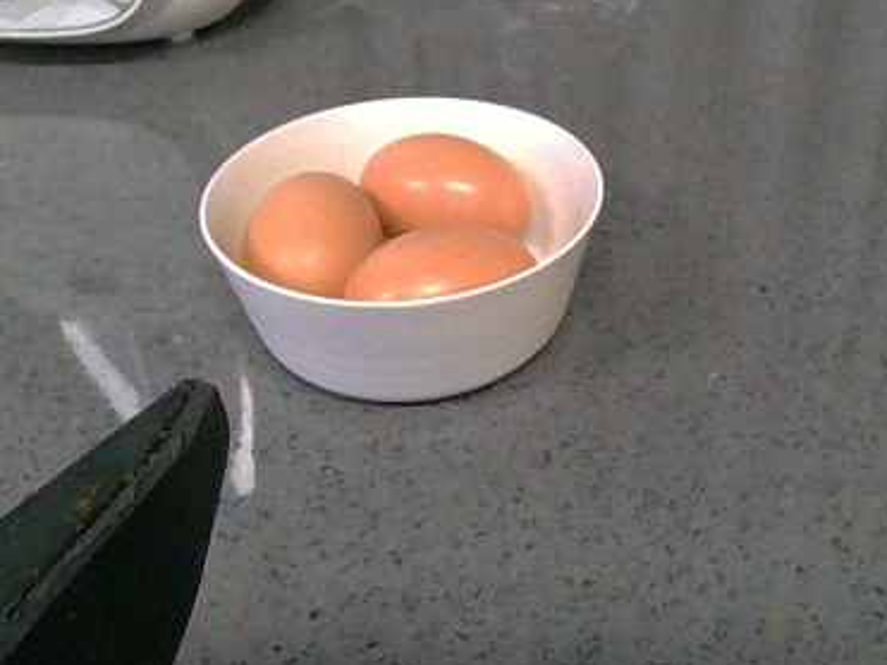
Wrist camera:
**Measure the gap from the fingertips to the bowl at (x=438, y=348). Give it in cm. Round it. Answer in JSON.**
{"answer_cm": 16}

